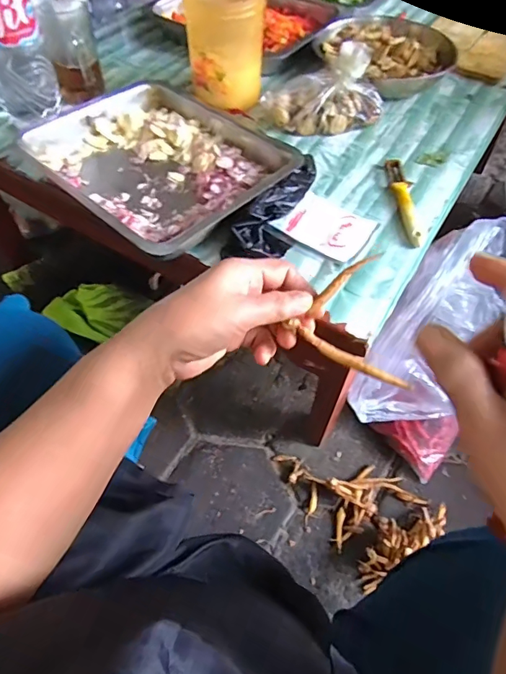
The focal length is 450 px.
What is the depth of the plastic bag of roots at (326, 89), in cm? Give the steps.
Edge pixels: (257, 121), (370, 48)
Real size ≈ 21.0 cm
Size in pixels = √((370 − 257)² + (121 − 48)²) = 135 px
Depth = focal length × real size / size in pixels = 450 × 21.0 / 135 = 70.0 cm
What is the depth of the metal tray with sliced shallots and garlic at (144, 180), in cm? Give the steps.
Edge pixels: (18, 142), (303, 162)
Real size ≈ 39.9 cm
Size in pixels = √((303 − 18)² + (162 − 142)²) = 286 px
Depth = focal length × real size / size in pixels = 450 × 39.9 / 286 = 62.8 cm
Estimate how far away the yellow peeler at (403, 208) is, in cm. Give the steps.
Edge pixels: (390, 159), (420, 246)
Real size ≈ 12.7 cm
Size in pixels = √((420 − 390)² + (246 − 159)²) = 92 px
Depth = focal length × real size / size in pixels = 450 × 12.7 / 92 = 62.1 cm
